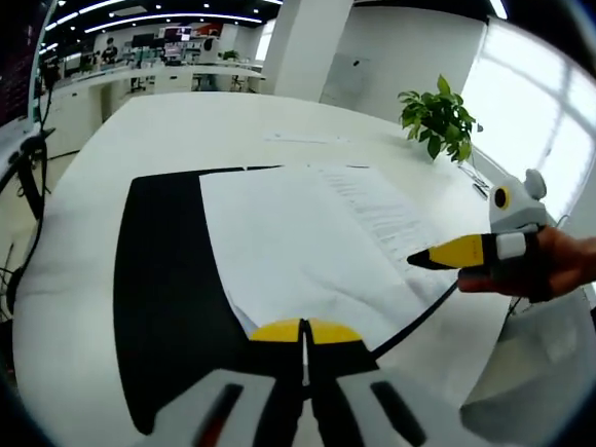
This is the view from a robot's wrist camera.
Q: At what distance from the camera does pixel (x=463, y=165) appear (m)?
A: 1.146 m
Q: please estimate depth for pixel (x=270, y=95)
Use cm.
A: 250.2 cm
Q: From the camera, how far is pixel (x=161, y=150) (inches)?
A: 13.0 in
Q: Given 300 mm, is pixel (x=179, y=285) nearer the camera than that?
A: yes
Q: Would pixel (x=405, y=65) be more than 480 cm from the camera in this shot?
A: no
